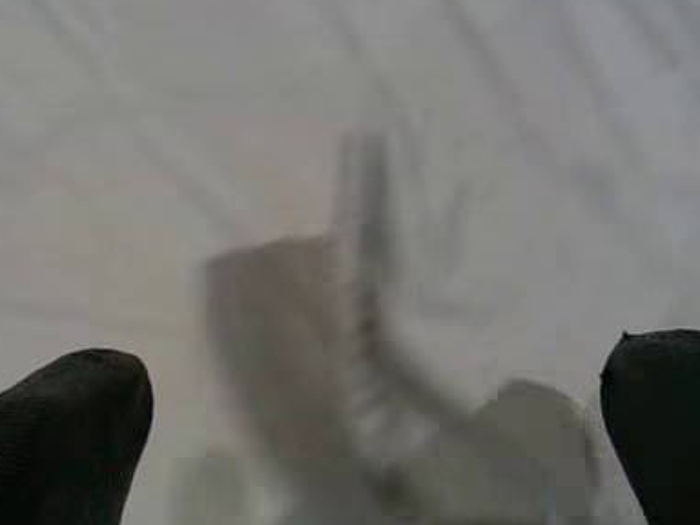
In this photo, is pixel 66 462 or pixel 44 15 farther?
pixel 44 15

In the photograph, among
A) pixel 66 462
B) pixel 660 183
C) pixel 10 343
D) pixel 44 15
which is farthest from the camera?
pixel 660 183

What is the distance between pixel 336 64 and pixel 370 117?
0.017 meters

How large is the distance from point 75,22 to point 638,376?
0.143 metres

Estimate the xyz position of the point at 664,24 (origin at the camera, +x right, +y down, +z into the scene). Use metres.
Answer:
(0.100, -0.076, 0.245)

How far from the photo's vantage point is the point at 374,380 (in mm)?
158

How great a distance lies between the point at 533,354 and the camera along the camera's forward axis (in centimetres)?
17.1

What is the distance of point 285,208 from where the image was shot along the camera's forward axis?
0.557ft

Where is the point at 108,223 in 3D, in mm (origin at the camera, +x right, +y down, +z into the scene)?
(-51, -8, 156)

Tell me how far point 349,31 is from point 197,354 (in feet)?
0.313

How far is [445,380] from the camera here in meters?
0.162

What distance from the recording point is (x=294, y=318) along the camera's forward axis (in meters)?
0.159

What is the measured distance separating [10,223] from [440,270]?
0.308ft

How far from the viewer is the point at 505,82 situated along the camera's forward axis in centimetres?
20.8

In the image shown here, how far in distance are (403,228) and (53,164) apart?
0.079 m

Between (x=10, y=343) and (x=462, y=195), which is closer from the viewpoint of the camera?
(x=10, y=343)

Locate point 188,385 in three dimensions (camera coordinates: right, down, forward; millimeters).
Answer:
(-33, 25, 148)

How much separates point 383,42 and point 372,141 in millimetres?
31

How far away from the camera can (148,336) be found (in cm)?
14.9

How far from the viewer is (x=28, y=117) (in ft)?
0.523

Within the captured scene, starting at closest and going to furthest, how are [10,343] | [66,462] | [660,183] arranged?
[66,462]
[10,343]
[660,183]

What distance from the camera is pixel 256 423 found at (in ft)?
0.487

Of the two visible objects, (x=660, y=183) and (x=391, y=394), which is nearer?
(x=391, y=394)
